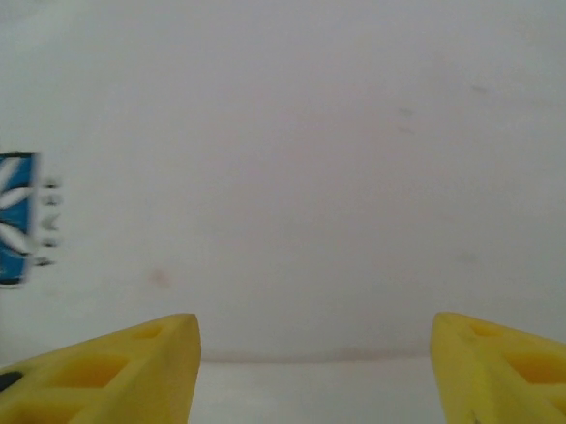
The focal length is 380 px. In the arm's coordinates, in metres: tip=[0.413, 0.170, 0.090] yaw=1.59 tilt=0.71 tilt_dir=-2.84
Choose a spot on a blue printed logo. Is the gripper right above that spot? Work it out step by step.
Blue printed logo: at (17, 166)
Spot straight below the gripper: (354, 306)
Offset right in the picture ≈ -0.192 m
Offset up in the picture ≈ 0.074 m
Picture right, in the arm's axes = (cos(yaw), sin(yaw)) = (cos(1.59), sin(1.59)) = (-0.019, 1.000)
Picture up, in the arm's axes = (-sin(yaw), cos(yaw)) = (-1.000, -0.019)
Move = offset right * picture right + offset up * picture up = -0.192 * (-0.019, 1.000) + 0.074 * (-1.000, -0.019) = (-0.070, -0.193) m
New position = tip + move = (0.413, 0.170) + (-0.070, -0.193) = (0.343, -0.023) m
Distance to move = sqrt((-0.070)^2 + (-0.193)^2) = 0.205 m
Lined up (within 0.02 m)? 0.205 >= 0.02, so no
